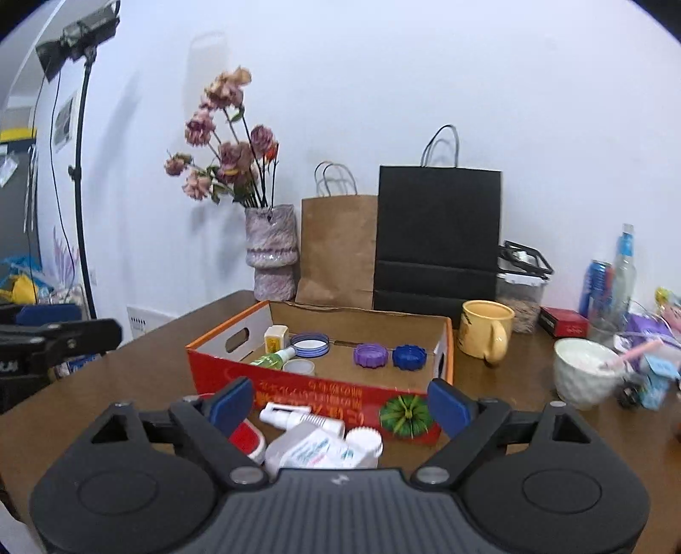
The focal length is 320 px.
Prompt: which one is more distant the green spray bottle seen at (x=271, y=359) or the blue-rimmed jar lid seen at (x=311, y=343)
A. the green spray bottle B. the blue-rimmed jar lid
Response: B

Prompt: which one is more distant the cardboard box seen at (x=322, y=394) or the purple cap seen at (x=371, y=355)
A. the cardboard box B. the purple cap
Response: B

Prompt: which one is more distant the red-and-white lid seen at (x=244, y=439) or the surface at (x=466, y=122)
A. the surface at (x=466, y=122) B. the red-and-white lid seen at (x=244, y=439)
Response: A

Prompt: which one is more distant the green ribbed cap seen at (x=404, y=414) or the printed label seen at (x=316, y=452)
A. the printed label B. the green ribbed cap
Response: B

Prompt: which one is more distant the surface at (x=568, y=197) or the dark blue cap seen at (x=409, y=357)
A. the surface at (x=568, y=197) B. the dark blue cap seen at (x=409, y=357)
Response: A

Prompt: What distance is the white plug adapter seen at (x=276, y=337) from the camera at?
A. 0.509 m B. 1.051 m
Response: A

